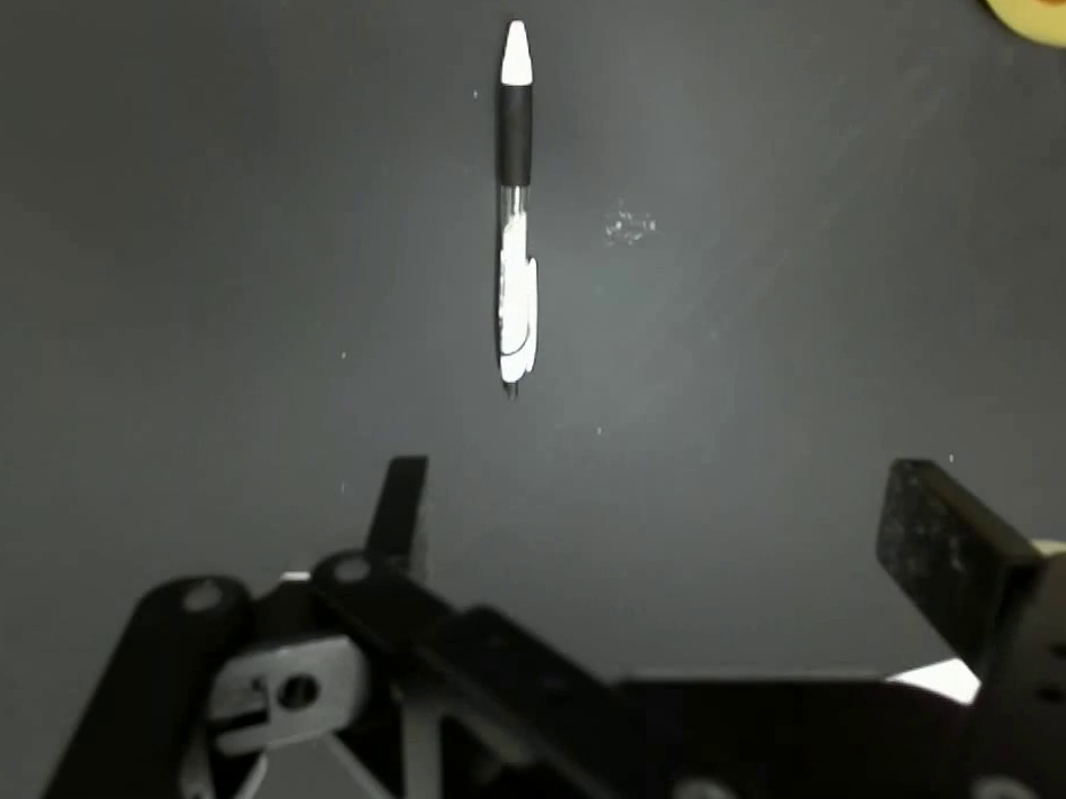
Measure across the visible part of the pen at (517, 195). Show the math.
True size ≈ 14.1 cm
Edges: (517, 21), (517, 392)
Size in the image = 392 - 21 = 371 px
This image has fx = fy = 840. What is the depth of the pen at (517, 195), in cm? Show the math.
Distance = focal length × true size / size in the image = 840 × 14.1 / 371 = 31.9 cm
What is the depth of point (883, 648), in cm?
44.1
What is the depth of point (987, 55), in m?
0.312
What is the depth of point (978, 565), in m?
0.129
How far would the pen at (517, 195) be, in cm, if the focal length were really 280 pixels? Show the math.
Distance = focal length × true size / size in the image = 280 × 14.1 / 371 = 10.6 cm
